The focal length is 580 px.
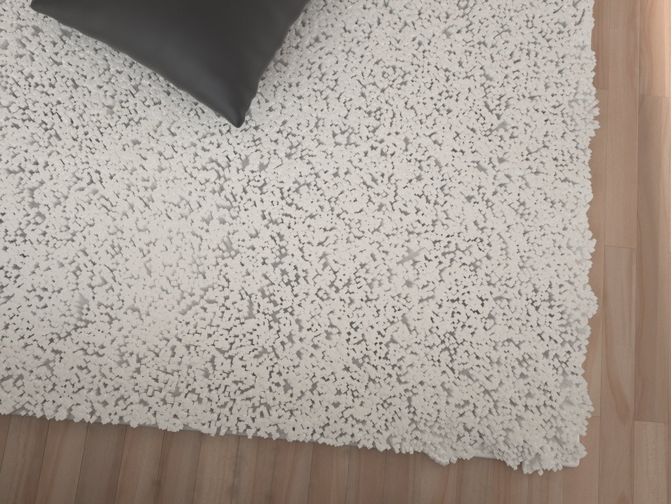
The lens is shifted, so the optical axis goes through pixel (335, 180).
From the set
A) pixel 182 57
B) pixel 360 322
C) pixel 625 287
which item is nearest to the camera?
pixel 182 57

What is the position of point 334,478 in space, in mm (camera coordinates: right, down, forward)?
(-2, 683, 1325)

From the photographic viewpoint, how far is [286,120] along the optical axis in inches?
56.6

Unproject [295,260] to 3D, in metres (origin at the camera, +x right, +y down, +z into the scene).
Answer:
(-0.10, 0.19, 1.37)

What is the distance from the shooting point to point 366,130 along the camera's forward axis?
1.43m

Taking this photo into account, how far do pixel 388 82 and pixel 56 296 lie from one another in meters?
0.94

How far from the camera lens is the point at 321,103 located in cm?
144

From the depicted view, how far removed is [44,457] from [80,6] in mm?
1015

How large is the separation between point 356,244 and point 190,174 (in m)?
0.44

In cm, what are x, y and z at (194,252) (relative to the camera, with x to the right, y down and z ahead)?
(-33, 17, 136)

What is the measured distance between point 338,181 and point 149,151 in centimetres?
46

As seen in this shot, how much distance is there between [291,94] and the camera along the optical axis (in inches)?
56.5

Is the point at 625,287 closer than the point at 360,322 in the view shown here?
No

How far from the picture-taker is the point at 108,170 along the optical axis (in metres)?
1.37

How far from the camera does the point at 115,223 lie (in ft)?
4.46

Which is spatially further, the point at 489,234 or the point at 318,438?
the point at 489,234

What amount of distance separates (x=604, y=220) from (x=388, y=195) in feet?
1.86

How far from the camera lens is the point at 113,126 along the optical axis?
4.57 ft

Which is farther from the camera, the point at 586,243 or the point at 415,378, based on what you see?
the point at 586,243

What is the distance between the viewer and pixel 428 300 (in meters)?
1.38

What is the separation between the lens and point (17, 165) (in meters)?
1.36

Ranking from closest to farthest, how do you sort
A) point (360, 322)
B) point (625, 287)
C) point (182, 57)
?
point (182, 57) → point (360, 322) → point (625, 287)

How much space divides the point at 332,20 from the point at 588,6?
0.69 m
